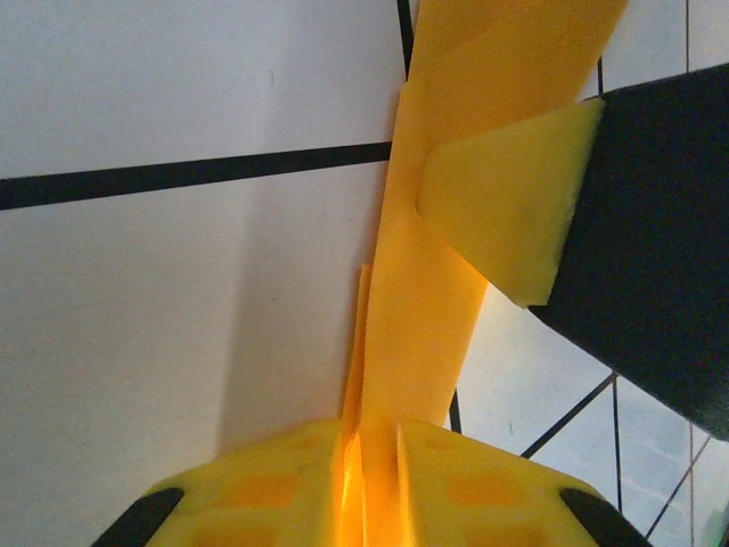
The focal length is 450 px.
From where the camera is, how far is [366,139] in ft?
0.317

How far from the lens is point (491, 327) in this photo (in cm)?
13.0

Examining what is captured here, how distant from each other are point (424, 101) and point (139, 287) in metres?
0.073

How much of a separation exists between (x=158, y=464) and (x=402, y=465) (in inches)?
1.66

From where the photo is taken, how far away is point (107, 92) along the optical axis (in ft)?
0.215

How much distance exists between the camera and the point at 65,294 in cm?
6.4

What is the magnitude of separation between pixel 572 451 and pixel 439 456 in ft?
0.395

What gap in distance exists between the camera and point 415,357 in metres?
0.107

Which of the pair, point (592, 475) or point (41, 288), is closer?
point (41, 288)

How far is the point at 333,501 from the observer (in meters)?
0.069

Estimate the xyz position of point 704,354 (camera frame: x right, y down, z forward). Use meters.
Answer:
(0.047, 0.011, 0.061)

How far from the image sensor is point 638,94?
6.1cm

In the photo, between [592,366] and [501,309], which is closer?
[501,309]

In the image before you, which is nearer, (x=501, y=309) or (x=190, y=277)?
(x=190, y=277)

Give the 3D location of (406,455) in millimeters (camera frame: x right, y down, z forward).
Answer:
(7, 30, 76)

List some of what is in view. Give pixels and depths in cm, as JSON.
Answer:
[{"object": "paper plane", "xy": [439, 285], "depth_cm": 10.9}]

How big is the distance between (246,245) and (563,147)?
0.180 ft

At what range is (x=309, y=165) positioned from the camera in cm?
8.8
